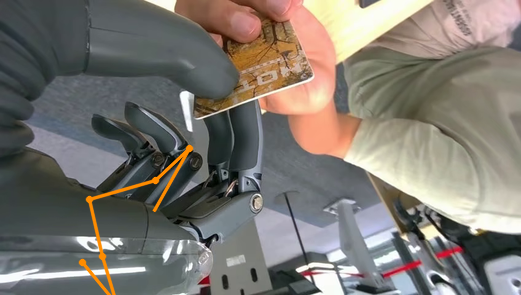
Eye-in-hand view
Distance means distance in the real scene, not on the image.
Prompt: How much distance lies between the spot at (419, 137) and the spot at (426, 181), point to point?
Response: 66mm

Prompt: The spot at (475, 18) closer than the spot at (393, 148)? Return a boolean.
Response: False

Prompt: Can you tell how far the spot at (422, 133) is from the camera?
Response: Somewhere near 397mm.

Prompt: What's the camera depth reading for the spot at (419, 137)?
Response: Its depth is about 395mm.

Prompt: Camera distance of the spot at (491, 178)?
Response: Approximately 377mm.

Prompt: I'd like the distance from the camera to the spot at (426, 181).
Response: Roughly 396mm from the viewpoint.

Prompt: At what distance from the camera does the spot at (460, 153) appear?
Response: Estimated at 389mm.

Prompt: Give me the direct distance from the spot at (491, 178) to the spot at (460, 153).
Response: About 49mm apart.

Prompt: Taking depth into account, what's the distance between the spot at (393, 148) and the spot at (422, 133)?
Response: My estimate is 50mm.

